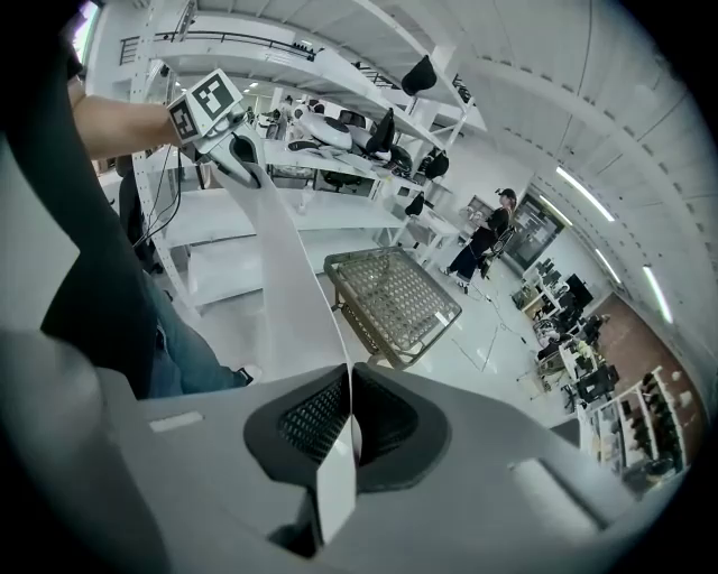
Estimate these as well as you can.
est. distance the surface at <396, 219> to the surface at <422, 229> = 0.64 meters.
est. distance the surface at <494, 336> to the surface at <349, 287> = 2.42 meters.
est. distance the surface at <219, 196> to the surface at <478, 382> = 2.75 meters.
the surface at <422, 229> minus the surface at <349, 287> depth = 1.41 meters.
depth of the surface at <478, 382> = 1.36 meters.
the surface at <206, 327> depth estimate = 0.94 meters.
viewer distance to the surface at <219, 196> = 0.89 meters.
